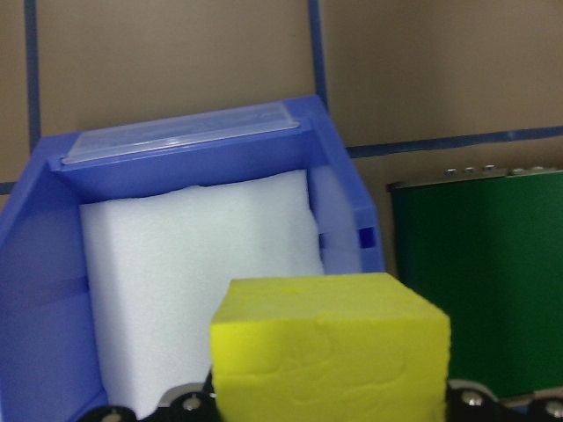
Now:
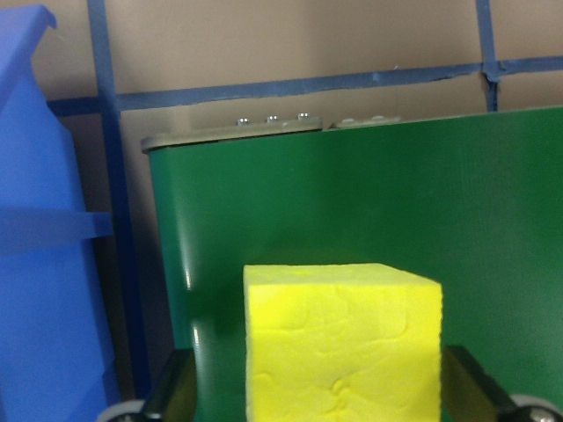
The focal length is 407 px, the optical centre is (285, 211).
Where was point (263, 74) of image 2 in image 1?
[432, 133]
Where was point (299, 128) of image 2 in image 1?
[492, 176]
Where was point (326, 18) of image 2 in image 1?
[476, 94]
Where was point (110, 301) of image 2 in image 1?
hidden
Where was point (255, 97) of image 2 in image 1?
[427, 149]
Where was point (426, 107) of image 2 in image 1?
[547, 156]
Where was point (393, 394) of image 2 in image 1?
out of view
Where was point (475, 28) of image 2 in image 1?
out of view
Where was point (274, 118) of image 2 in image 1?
[444, 164]
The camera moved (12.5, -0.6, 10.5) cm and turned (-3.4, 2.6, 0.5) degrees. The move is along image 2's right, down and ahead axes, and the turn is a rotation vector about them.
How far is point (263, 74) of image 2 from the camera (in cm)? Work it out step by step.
Same point in image 1: (432, 133)
Lens distortion: small
With the camera's turn undone = (432, 133) rotated by (3.4, -2.6, -0.5) degrees = (412, 108)
Disparity in x = 412 - 263 = 149 px
Pixels from centre = 412 - 285 = 127 px
Depth = (focal length * move right - pixels from centre * move ahead) / disparity = (407 * 12.5 - 127 * 10.5) / 149 = (5087.5 - 1333.5) / 149 = 3754 / 149 = 25.2 cm
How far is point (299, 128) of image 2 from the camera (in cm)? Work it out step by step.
Same point in image 1: (492, 176)
Lens distortion: small
With the camera's turn undone = (492, 176) rotated by (3.4, -2.6, -0.5) degrees = (470, 151)
Disparity in x = 470 - 299 = 171 px
Pixels from centre = 470 - 285 = 185 px
Depth = (focal length * move right - pixels from centre * move ahead) / disparity = (407 * 12.5 - 185 * 10.5) / 171 = (5087.5 - 1942.5) / 171 = 3145 / 171 = 18.4 cm
